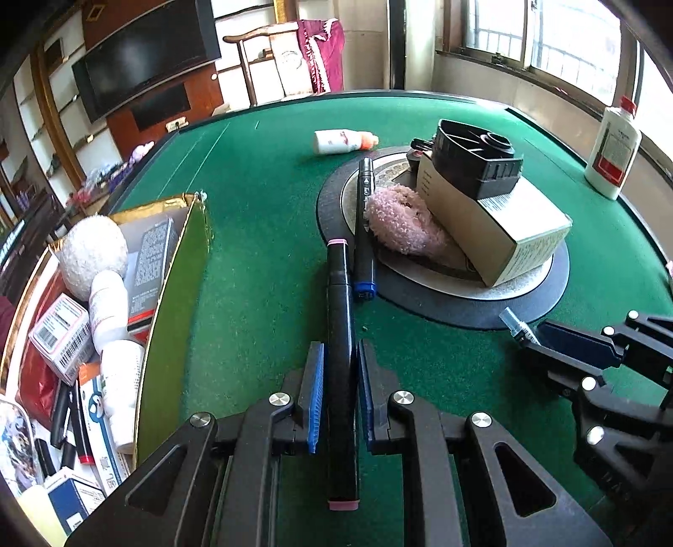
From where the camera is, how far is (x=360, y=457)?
97mm

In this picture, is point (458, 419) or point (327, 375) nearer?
point (458, 419)

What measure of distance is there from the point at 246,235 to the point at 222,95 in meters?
1.980

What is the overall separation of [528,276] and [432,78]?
6.168 ft

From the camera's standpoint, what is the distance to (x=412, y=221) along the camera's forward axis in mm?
144

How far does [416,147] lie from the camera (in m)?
0.205

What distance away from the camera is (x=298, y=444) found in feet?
0.209

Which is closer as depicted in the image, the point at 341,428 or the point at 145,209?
the point at 341,428

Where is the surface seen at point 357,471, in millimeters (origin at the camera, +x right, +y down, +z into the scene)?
(8, 76, 85)

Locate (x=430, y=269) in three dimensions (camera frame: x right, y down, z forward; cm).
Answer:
(5.8, -1.0, 15.3)

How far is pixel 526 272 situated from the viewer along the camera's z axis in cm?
14.2

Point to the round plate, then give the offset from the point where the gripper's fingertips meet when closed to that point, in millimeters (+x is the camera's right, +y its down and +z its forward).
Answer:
[526, 302], offset (122, -24, 3)

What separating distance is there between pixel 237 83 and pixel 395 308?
2.061 m

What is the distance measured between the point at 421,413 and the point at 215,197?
0.246m

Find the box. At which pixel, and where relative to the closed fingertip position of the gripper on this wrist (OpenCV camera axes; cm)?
(177,269), offset (-8.9, -4.4, -0.7)

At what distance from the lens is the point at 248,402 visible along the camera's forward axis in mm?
114

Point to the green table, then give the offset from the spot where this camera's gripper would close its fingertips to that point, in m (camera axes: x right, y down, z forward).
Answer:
(261, 201), offset (-0.066, -0.107, 0.079)

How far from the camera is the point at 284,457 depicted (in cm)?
9.8

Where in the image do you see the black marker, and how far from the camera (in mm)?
(341,337), 118 mm

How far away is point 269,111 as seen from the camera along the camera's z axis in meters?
0.398
